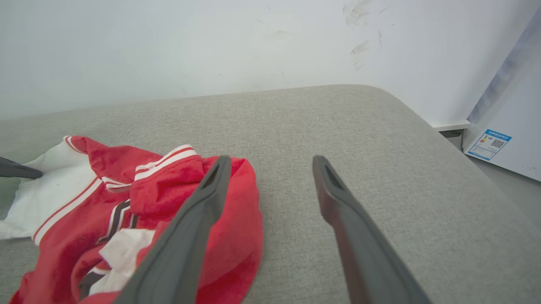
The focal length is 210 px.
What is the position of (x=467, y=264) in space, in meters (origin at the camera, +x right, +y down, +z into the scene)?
(0.174, 0.101, 0.171)

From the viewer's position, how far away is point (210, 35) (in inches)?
18.68

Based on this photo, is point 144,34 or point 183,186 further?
point 144,34

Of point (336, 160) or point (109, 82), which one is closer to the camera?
point (336, 160)

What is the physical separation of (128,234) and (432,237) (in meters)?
0.255

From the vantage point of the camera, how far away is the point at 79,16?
1.353 feet

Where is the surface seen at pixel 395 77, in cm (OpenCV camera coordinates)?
(37.8, -21.7, 61.3)

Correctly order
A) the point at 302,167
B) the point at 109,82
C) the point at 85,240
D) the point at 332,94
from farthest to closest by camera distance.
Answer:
the point at 109,82 > the point at 332,94 > the point at 302,167 > the point at 85,240

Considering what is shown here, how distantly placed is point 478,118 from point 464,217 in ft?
2.657

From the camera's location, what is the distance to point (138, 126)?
1.039 ft

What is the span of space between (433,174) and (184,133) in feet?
1.077

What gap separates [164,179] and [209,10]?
1.407 feet

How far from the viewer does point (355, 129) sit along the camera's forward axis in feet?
0.996

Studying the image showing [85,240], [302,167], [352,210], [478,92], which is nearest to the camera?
[352,210]

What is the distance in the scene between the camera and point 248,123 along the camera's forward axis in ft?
1.028

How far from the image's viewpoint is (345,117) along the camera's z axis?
0.326 metres

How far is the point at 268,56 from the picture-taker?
523 mm

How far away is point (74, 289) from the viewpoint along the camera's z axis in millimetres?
126

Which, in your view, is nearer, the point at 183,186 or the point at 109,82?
the point at 183,186

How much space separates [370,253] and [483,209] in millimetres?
250

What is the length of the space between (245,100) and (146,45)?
0.298m

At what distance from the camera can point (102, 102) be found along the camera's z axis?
1.774ft

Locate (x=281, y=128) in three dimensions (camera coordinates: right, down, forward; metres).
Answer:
(0.017, -0.030, 0.300)
